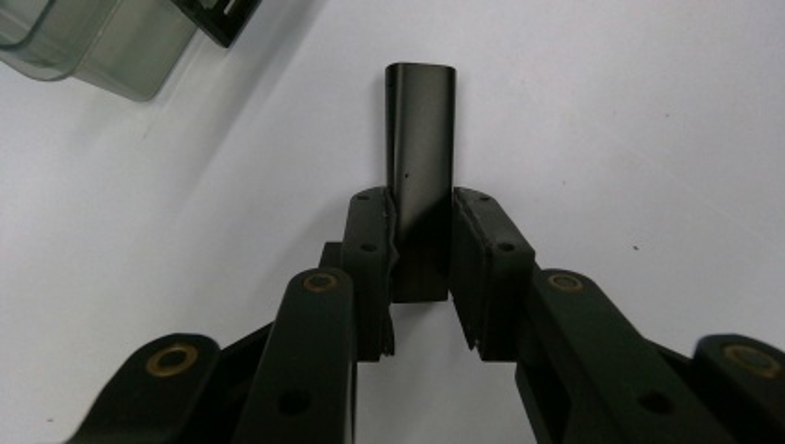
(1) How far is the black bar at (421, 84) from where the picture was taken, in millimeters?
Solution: ~91 mm.
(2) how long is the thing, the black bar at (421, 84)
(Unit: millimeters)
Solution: ~55 mm.
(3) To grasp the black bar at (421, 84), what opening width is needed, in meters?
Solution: ~0.015 m.
